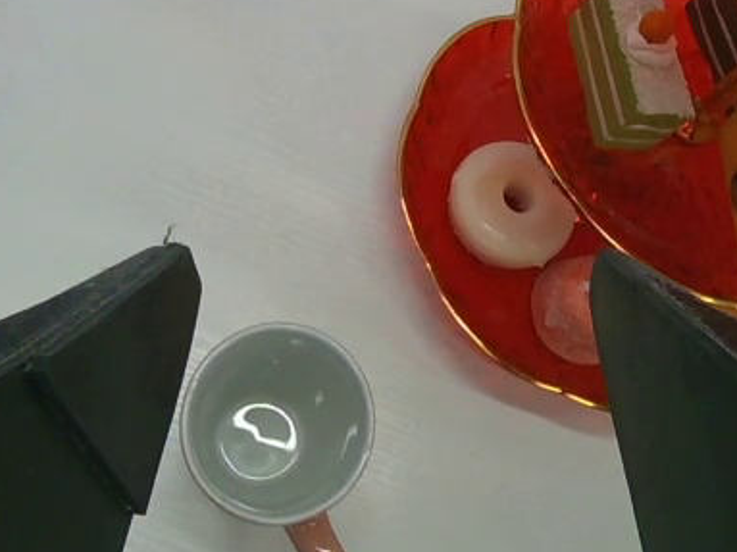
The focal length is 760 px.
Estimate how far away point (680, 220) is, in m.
0.31
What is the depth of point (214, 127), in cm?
39.7
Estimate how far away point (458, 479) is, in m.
0.36
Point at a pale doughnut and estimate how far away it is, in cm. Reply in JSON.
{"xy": [512, 218], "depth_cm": 39.0}
